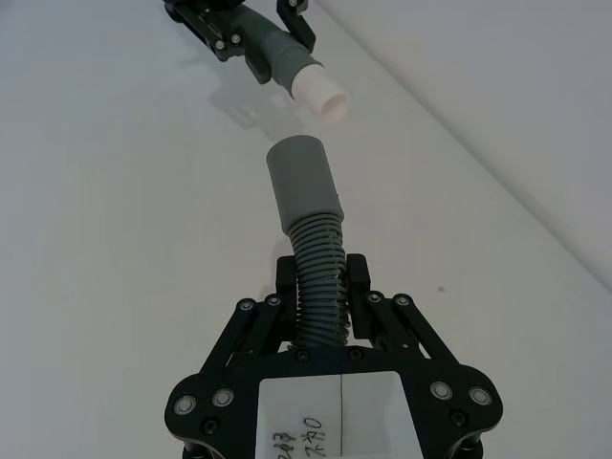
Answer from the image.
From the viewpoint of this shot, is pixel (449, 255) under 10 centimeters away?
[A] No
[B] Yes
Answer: [A]
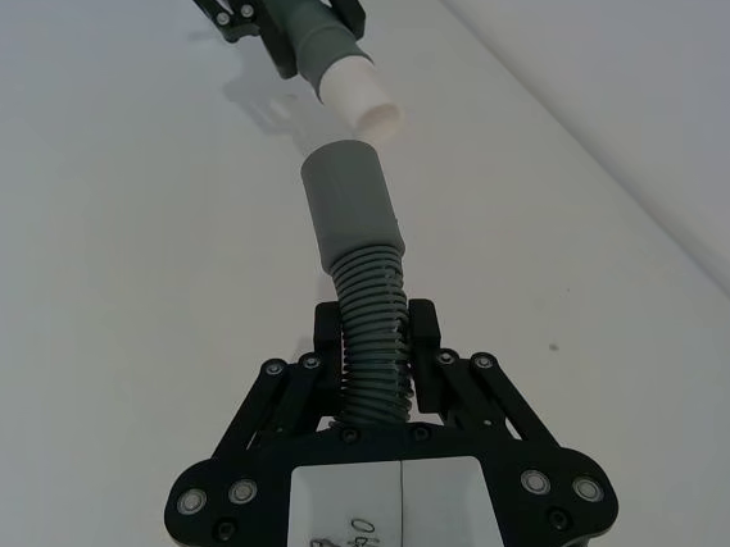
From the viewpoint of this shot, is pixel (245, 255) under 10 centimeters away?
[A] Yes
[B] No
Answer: [B]
